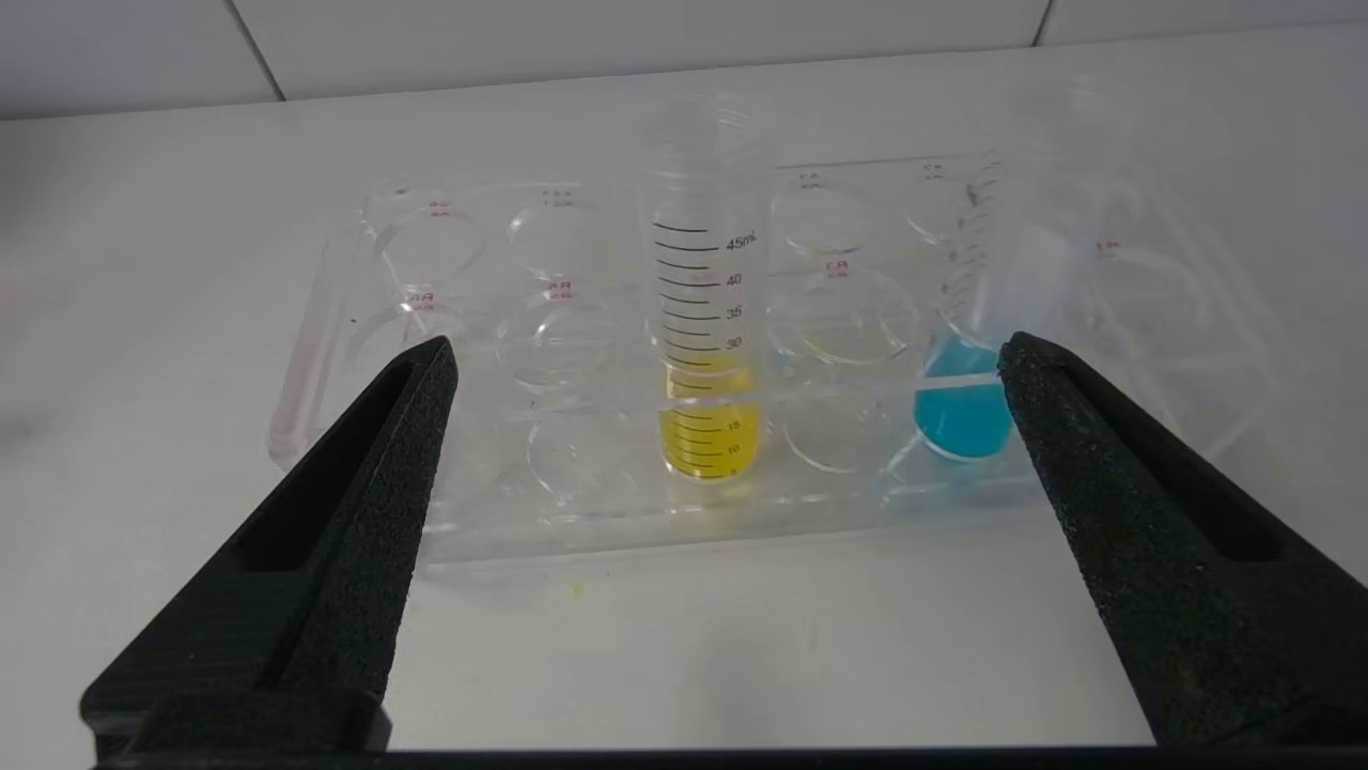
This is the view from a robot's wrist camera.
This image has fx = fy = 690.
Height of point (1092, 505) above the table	125 mm
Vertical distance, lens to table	211 mm
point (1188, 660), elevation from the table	133 mm
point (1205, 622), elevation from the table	137 mm
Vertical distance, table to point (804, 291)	0 mm
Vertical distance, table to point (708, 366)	68 mm
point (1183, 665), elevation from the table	132 mm
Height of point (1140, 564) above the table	130 mm
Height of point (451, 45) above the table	19 mm
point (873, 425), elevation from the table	0 mm
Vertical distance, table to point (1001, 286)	85 mm
